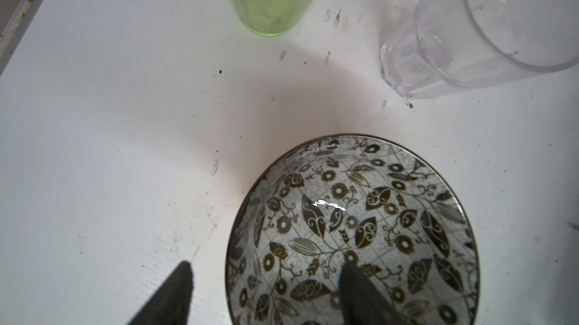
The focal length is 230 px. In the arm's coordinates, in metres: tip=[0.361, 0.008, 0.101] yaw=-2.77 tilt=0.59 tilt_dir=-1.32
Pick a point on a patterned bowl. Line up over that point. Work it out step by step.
Patterned bowl: at (362, 224)
Spot straight below the gripper: (253, 223)
Offset right in the image: about 0.078 m
Offset up in the image: about 0.003 m
Image right, in the arm's axes = (cos(yaw), sin(yaw)) = (cos(-2.77), sin(-2.77)) = (-0.932, -0.363)
Image up, in the arm's axes = (-sin(yaw), cos(yaw)) = (0.363, -0.932)
Move = offset right * image right + offset up * image up = 0.078 * (-0.932, -0.363) + 0.003 * (0.363, -0.932) = (-0.072, -0.031) m
New position = tip + move = (0.361, 0.008) + (-0.072, -0.031) = (0.289, -0.023) m
Distance to move = sqrt((-0.072)^2 + (-0.031)^2) = 0.078 m
Already lined up (within 0.02 m)? 0.078 >= 0.02, so no
